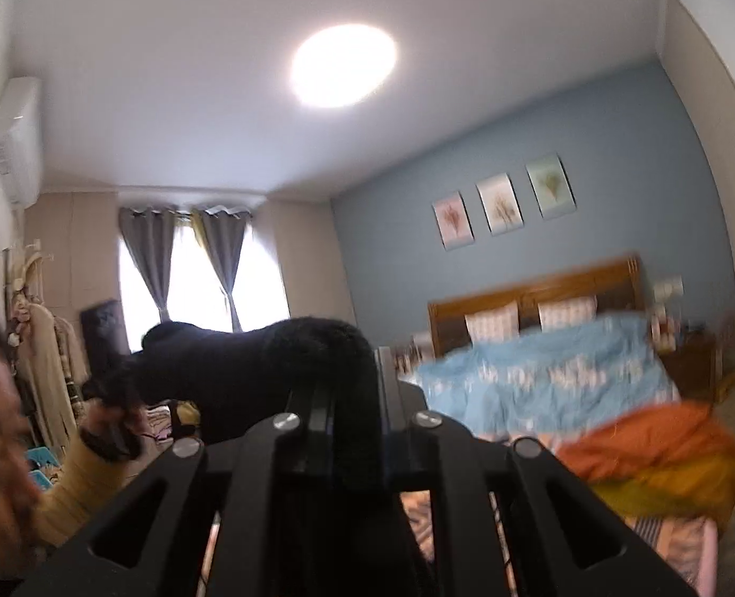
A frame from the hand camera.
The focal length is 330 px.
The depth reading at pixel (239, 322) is 2.76 m.
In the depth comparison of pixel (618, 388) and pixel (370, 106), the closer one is pixel (618, 388).
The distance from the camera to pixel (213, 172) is 2.18 m.
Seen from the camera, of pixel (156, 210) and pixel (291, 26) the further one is pixel (156, 210).
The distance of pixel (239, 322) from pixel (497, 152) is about 2.64 m.
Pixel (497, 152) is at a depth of 2.28 m.
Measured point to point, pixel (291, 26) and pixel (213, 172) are 1.43 m apart.
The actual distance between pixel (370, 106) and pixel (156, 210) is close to 1.99 m.
